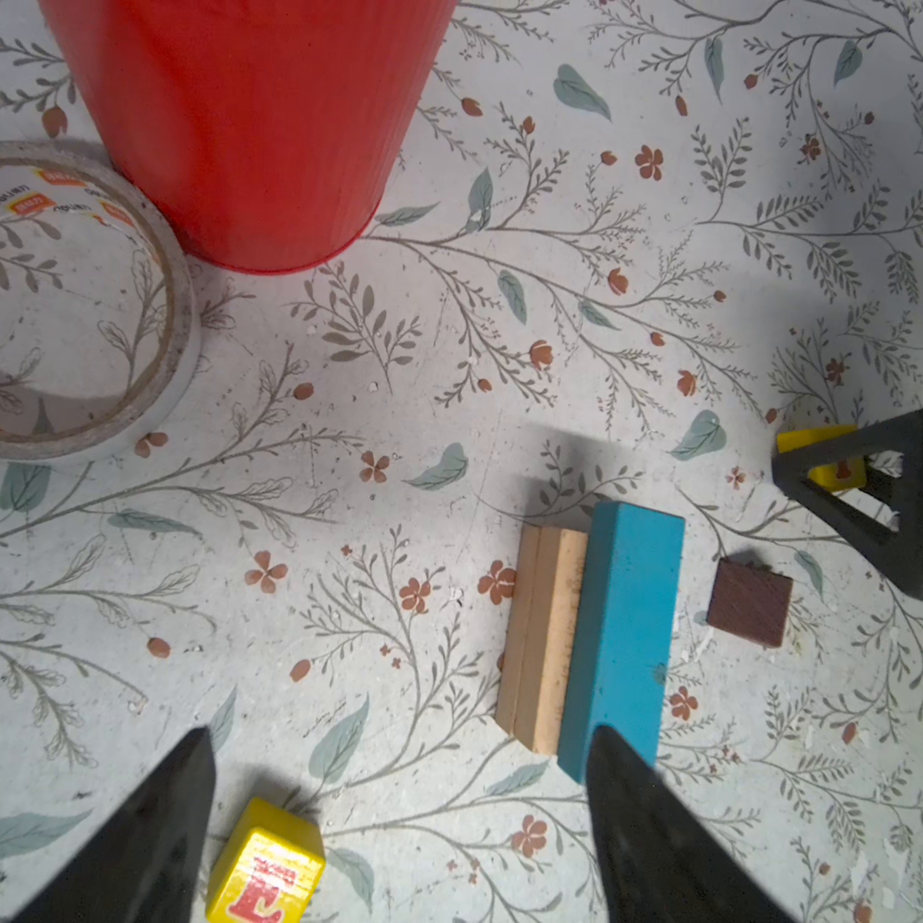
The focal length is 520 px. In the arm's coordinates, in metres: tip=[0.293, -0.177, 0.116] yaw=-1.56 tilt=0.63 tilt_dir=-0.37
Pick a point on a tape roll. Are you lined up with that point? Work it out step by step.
Tape roll: at (19, 301)
Spot straight below the gripper: (319, 640)
Error right in the image ≈ -0.104 m
Error up in the image ≈ 0.110 m
Image right, in the arm's axes = (cos(yaw), sin(yaw)) = (cos(-1.56), sin(-1.56)) = (0.011, -1.000)
Image up, in the arm's axes = (-sin(yaw), cos(yaw)) = (1.000, 0.011)
Move = error right × image right + error up × image up = -0.104 × (0.011, -1.000) + 0.110 × (1.000, 0.011) = (0.109, 0.105) m
New position = tip + move = (0.293, -0.177) + (0.109, 0.105) = (0.402, -0.072) m
Distance to move = √(0.109² + 0.105²) = 0.151 m
Lined up (within 0.02 m)? 0.151 ≥ 0.02, so no
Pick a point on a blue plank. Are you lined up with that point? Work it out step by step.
Blue plank: at (623, 632)
Spot straight below the gripper: (319, 640)
Error right in the image ≈ 0.098 m
Error up in the image ≈ 0.006 m
Image right, in the arm's axes = (cos(yaw), sin(yaw)) = (cos(-1.56), sin(-1.56)) = (0.011, -1.000)
Image up, in the arm's axes = (-sin(yaw), cos(yaw)) = (1.000, 0.011)
Move = error right × image right + error up × image up = 0.098 × (0.011, -1.000) + 0.006 × (1.000, 0.011) = (0.007, -0.098) m
New position = tip + move = (0.293, -0.177) + (0.007, -0.098) = (0.300, -0.275) m
Distance to move = √(0.007² + (-0.098)²) = 0.098 m
Lined up (within 0.02 m)? 0.098 ≥ 0.02, so no
